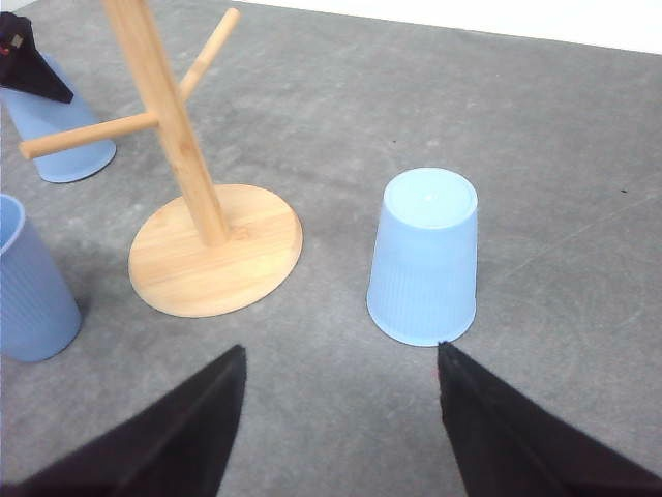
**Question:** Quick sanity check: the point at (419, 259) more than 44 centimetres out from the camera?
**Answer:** No.

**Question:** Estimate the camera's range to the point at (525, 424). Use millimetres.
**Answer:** I'd say 83 millimetres.

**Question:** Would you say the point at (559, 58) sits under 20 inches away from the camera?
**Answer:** No.

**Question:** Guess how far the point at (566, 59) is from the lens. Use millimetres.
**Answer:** Approximately 599 millimetres.

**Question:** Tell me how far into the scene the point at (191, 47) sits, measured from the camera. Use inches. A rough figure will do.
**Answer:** The depth is 28 inches.

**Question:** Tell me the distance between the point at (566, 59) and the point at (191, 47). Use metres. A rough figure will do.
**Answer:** Somewhere around 0.52 metres.

